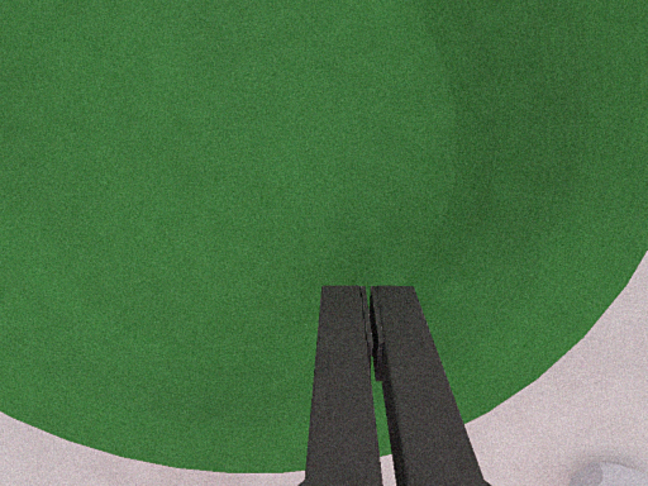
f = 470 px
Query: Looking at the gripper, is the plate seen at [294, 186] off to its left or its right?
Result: left
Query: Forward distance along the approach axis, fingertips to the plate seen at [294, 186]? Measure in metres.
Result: 0.010 metres
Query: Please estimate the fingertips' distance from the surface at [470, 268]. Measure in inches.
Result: 1.0 inches
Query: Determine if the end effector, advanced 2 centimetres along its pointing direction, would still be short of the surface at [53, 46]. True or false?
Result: false
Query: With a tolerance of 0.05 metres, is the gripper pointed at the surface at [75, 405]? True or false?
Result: false
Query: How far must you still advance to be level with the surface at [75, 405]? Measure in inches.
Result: 0.2 inches
